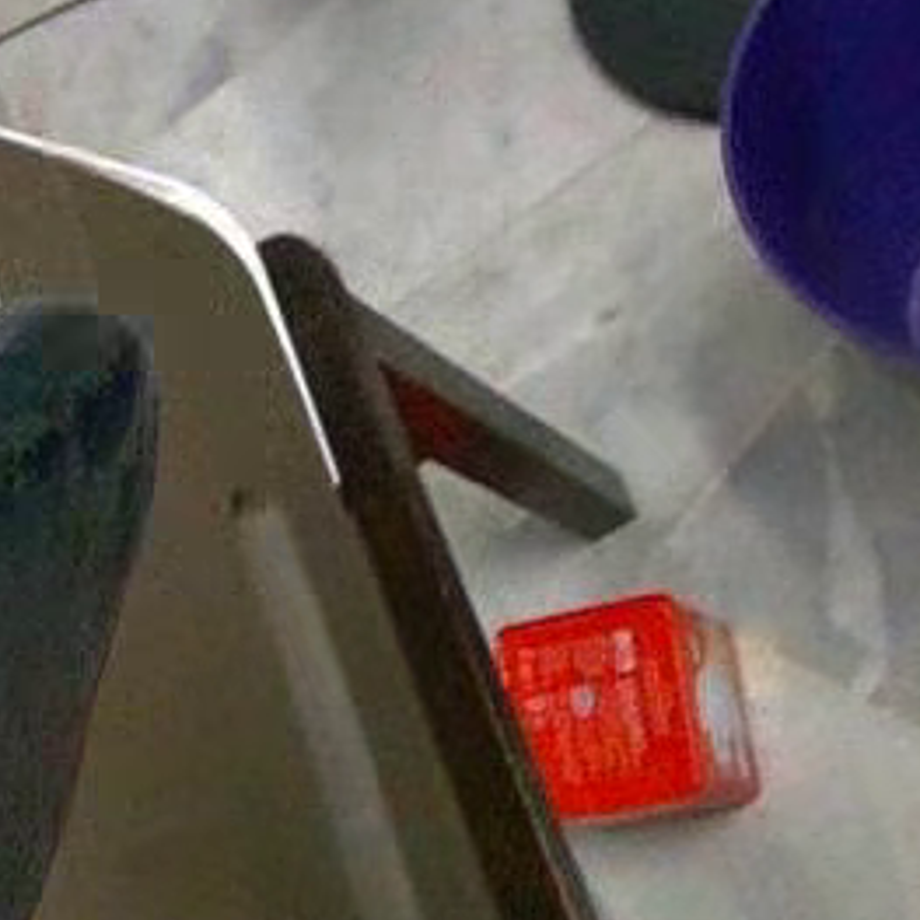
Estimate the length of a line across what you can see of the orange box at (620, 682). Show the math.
True size: about 11.3 cm
Edge pixels: (606, 604), (646, 814)
Apparent size = sqrt((646 - 606)^2 + (814 - 604)^2) = 214 px
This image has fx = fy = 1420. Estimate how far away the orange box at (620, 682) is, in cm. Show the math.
Depth = focal length * true size / apparent size = 1420 * 11.3 / 214 = 75.0 cm
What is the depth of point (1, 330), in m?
0.089
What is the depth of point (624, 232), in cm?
100.4
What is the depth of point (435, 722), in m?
0.463
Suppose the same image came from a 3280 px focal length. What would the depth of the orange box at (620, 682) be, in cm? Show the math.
Depth = focal length * true size / apparent size = 3280 * 11.3 / 214 = 173.2 cm
